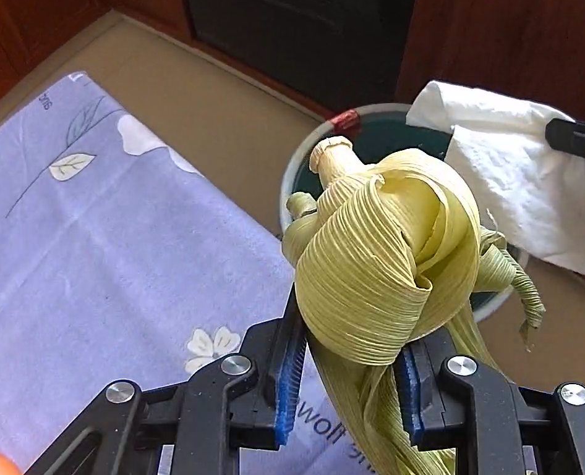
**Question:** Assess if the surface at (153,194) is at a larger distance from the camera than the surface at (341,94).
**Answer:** Nope

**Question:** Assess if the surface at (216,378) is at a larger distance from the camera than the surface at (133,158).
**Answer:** Nope

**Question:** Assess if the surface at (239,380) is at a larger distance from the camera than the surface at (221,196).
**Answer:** Nope

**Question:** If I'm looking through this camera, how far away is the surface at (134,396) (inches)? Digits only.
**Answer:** 2.8

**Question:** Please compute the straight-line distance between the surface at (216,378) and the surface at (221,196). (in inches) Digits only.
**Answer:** 8.1

